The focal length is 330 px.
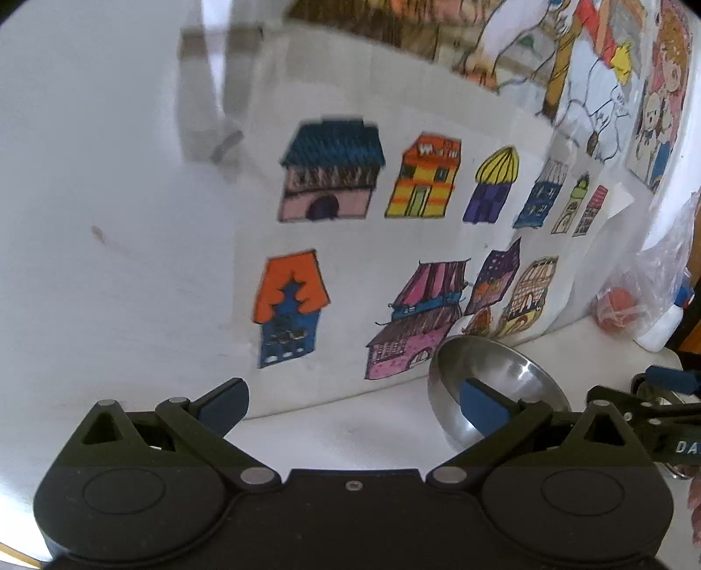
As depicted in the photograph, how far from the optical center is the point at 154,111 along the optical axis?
8.8 cm

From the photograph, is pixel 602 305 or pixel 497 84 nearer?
pixel 497 84

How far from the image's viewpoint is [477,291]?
0.241 m

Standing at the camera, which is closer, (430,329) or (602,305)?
(430,329)

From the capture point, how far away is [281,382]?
21.2 centimetres

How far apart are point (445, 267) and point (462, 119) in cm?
9.7

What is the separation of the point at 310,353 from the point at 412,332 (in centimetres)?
7.9

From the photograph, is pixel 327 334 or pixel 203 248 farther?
pixel 327 334

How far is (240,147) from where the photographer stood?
0.112 meters

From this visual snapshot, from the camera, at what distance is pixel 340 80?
111 millimetres

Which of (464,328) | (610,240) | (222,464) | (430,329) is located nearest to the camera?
(222,464)

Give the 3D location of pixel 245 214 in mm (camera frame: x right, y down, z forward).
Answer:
(-46, -38, 132)

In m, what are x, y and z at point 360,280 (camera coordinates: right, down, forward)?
(0.004, -0.012, 0.186)

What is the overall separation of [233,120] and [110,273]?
0.280 ft

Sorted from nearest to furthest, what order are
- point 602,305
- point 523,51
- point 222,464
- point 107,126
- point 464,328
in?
point 222,464
point 107,126
point 523,51
point 464,328
point 602,305

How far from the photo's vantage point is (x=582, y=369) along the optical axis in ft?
1.100

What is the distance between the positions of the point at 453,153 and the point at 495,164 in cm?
3.6

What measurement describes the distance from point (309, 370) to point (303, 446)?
55 millimetres

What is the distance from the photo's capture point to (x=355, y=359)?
0.759 feet

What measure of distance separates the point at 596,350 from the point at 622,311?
0.085 meters

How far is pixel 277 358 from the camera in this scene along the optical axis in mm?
197

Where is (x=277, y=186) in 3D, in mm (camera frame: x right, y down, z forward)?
(-32, -49, 130)

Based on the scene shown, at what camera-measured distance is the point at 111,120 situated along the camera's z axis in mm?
81
